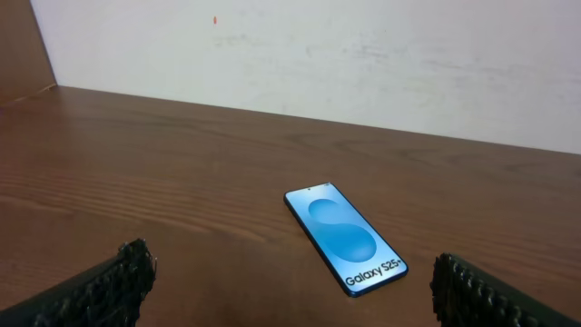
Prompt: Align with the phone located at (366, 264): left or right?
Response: Right

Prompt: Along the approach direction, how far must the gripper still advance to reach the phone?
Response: ~15.2 cm

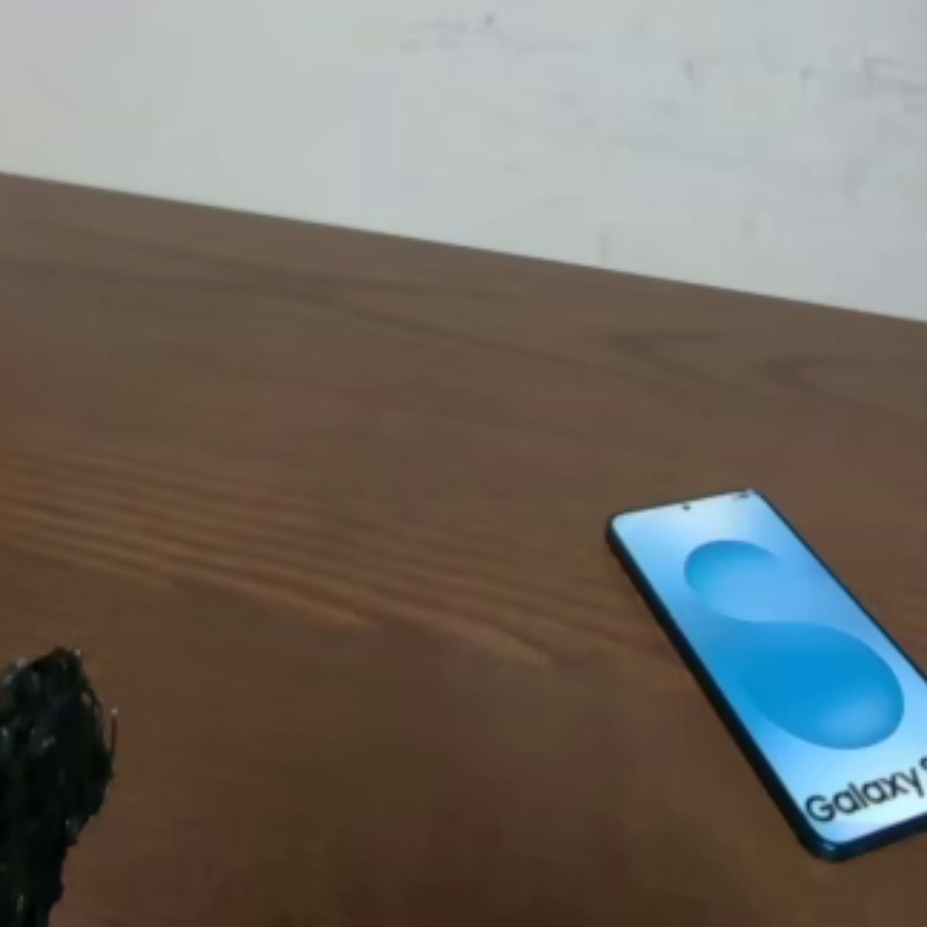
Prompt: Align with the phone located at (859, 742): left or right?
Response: Right

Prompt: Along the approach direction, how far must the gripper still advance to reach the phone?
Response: ~15.0 cm

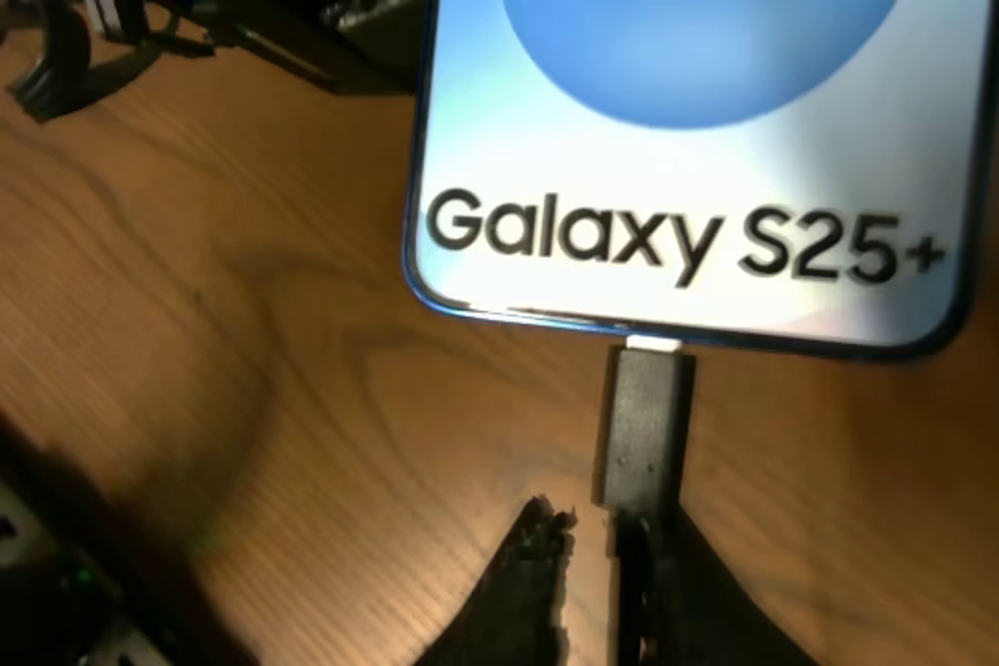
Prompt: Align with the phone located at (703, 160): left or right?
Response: Right

